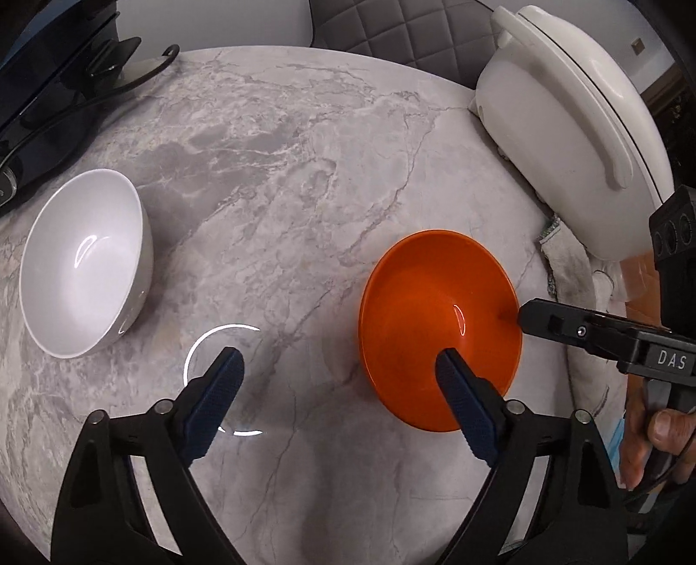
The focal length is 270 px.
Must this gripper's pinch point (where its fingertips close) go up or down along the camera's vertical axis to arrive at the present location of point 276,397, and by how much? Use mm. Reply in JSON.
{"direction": "down", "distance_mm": 36}

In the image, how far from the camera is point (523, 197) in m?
0.253

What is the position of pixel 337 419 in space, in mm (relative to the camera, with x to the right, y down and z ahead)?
(-2, 87, 150)

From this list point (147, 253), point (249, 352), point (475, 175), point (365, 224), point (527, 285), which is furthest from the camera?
point (475, 175)

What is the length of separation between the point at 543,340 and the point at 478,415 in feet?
0.689

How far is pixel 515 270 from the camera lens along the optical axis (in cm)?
21.7

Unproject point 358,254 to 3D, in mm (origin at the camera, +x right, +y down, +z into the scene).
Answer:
(12, -17, 182)

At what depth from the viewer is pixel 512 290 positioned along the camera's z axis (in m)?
0.145

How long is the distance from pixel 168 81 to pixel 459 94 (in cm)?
37.4

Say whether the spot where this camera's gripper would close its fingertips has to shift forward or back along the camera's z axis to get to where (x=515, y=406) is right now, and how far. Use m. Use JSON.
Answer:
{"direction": "back", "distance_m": 0.064}

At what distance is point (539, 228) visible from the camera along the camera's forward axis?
24.7 centimetres

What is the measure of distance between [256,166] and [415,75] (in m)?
0.267

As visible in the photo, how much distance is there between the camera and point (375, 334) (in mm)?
155

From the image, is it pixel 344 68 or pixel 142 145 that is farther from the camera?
pixel 344 68

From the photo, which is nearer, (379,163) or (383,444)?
(383,444)

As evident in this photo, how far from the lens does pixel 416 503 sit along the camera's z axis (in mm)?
142

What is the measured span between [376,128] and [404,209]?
0.089 meters

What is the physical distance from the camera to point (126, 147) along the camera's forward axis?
0.159 meters

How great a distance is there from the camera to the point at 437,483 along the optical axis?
150mm

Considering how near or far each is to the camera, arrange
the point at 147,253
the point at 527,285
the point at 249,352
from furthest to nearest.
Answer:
the point at 527,285
the point at 249,352
the point at 147,253

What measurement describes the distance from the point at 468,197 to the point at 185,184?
0.798 feet

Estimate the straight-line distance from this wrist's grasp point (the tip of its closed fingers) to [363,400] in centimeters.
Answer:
5.2

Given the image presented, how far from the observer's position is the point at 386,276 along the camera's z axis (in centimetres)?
14.7

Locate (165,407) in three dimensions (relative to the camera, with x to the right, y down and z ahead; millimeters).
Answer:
(-55, 41, 64)

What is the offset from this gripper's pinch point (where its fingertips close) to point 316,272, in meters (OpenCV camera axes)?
(-0.014, -0.039, 0.041)

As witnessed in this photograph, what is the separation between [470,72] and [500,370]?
0.578 meters

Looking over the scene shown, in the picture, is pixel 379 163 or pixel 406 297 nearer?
pixel 406 297
